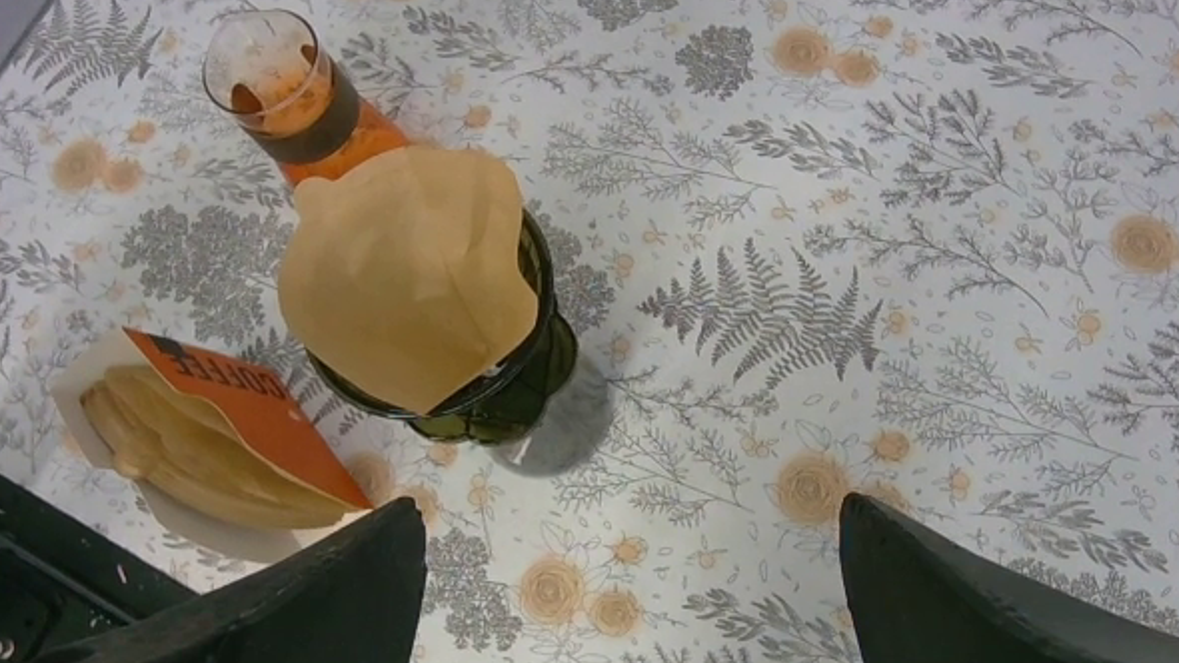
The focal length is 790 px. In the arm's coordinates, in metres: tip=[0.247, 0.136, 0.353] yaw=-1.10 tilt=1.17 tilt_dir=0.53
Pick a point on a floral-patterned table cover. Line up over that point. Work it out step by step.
Floral-patterned table cover: at (902, 200)
Where the gripper would land: (710, 609)
Error right in the image: about 0.137 m
Error up in the image: about 0.264 m
Image right, in the arm's axes = (cos(yaw), sin(yaw)) = (cos(-1.10), sin(-1.10)) = (0.454, -0.891)
Image up, in the arm's axes = (-sin(yaw), cos(yaw)) = (0.891, 0.454)
Move = error right * image right + error up * image up = 0.137 * (0.454, -0.891) + 0.264 * (0.891, 0.454) = (0.297, -0.002) m
Goal = tip + move = (0.247, 0.136) + (0.297, -0.002) = (0.544, 0.134) m
Length of the move = sqrt(0.297^2 + (-0.002)^2) = 0.297 m
Lined up before the move (within 0.02 m)? 0.297 >= 0.02, so no
